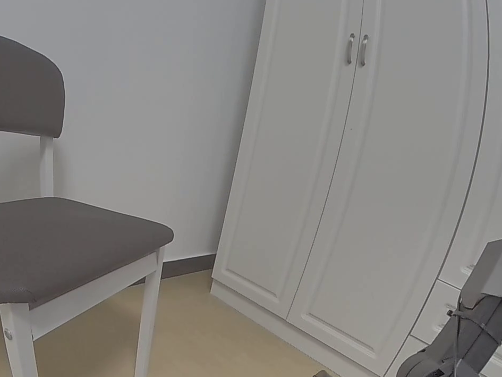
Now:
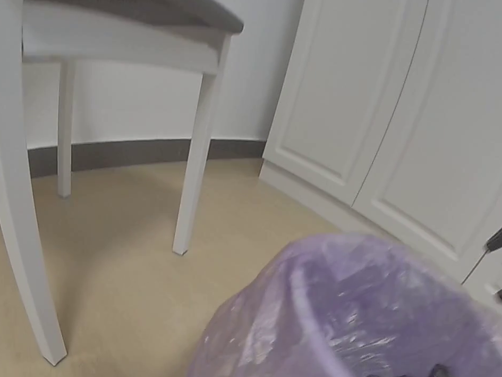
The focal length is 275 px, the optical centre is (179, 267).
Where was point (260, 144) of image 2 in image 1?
[211, 259]
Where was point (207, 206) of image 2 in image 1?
[164, 333]
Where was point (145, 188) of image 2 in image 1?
[111, 318]
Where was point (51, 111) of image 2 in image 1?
hidden
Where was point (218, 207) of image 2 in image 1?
[172, 333]
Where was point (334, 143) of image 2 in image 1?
[268, 268]
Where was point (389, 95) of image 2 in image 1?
[309, 228]
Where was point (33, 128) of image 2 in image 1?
hidden
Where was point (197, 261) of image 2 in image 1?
out of view
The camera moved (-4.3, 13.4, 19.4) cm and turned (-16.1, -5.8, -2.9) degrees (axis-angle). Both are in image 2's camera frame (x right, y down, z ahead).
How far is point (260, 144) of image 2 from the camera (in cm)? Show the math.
Same point in image 1: (211, 259)
Lens distortion: too large to triangulate
Depth: about 123.5 cm
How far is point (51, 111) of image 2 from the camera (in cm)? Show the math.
Same point in image 1: hidden, so can't triangulate
Depth: about 67.6 cm
